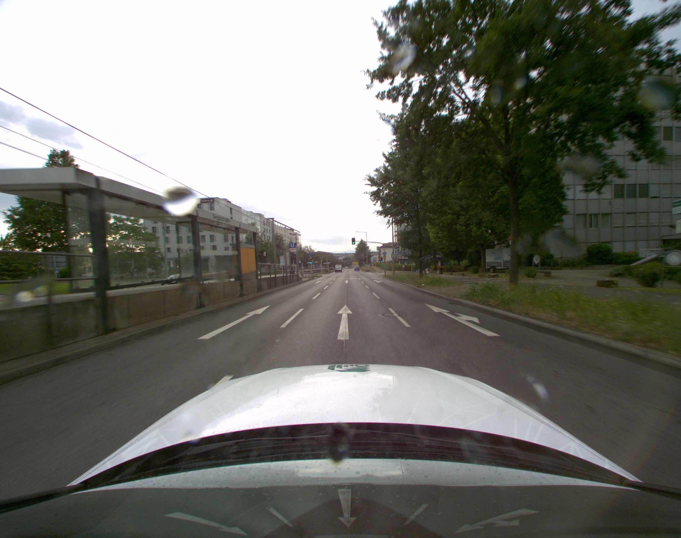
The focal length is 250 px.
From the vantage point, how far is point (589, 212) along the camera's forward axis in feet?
96.6

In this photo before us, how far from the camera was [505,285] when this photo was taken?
30.0 feet

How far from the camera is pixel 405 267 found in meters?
65.8

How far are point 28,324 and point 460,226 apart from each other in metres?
26.0

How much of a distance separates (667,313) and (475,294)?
237 inches

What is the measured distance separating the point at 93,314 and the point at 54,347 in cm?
87

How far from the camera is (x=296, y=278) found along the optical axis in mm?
26544

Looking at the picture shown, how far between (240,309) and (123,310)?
365 cm

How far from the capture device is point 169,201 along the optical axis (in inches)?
303

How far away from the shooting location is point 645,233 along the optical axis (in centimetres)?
3030

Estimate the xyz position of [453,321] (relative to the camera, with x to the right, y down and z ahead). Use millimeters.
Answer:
(2896, 1434, 6811)

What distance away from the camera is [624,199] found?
29837 mm

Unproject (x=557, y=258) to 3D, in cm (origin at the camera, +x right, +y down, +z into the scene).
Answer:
(2313, -99, 2772)

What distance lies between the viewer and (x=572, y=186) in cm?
737

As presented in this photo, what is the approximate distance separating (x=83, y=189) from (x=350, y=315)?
7038 millimetres

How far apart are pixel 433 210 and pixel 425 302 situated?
39.8 feet

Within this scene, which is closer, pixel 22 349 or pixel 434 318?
pixel 22 349

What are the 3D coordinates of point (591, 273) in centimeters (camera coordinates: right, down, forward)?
(2006, 49, 2079)

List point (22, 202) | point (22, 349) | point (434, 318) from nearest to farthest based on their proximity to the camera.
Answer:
point (22, 349)
point (434, 318)
point (22, 202)

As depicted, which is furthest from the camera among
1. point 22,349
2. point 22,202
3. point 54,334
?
point 22,202

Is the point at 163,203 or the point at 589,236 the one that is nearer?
the point at 163,203

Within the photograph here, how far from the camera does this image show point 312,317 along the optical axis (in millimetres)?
7775
